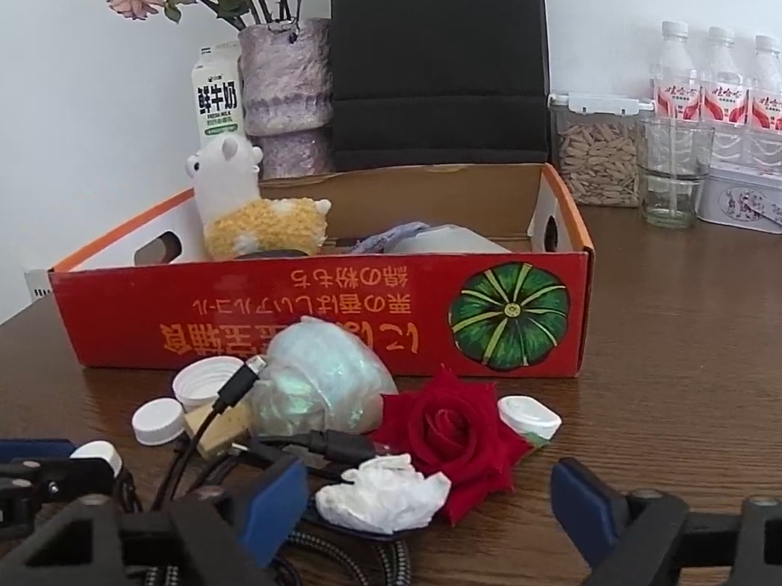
Prompt: If the white tissue stays put, does the plush need a nudge closer to the camera or farther from the camera to meet it?
Response: closer

Prompt: Ignoring left and right, is the white tissue up or down from the plush in the picture?
Response: down

Prompt: right or left: to end up in the horizontal centre of the frame, which way does the plush move?
Response: right

Prompt: Toward which side of the frame must the white tissue be moved to get to the plush? Say left or right.
Response: left

